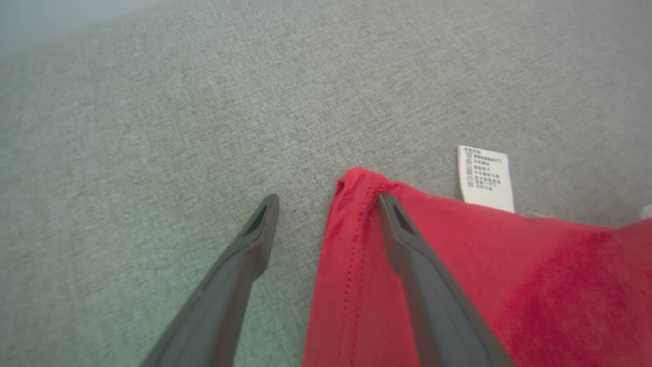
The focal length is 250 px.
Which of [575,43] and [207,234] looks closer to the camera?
[207,234]

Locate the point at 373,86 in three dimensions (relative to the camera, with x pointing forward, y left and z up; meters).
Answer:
(0.135, -0.026, 0.060)

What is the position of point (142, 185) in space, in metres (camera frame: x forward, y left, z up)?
(0.105, 0.081, 0.004)

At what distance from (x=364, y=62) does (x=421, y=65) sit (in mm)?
35

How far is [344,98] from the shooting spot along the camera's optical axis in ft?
0.429

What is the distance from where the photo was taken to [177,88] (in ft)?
0.403

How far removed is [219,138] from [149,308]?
0.077 metres

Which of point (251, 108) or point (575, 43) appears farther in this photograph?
point (575, 43)

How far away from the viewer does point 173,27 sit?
0.140m

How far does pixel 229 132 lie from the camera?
11.7 cm

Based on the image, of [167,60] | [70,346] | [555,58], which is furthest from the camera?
[555,58]

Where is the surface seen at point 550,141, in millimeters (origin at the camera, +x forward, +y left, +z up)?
(139, -132, 31)

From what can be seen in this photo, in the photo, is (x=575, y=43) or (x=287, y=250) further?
(x=575, y=43)

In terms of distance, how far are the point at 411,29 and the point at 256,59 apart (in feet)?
0.332

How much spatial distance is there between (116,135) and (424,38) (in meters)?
0.181

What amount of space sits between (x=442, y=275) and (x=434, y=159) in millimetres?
74

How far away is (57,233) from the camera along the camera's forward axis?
95 mm

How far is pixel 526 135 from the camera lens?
13.7cm

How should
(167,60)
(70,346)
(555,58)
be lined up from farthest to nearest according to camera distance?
1. (555,58)
2. (167,60)
3. (70,346)

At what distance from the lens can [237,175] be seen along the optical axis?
4.35 inches

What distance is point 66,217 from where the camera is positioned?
97 millimetres

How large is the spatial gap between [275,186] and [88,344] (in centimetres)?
9.2

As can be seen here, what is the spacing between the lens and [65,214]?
0.320ft
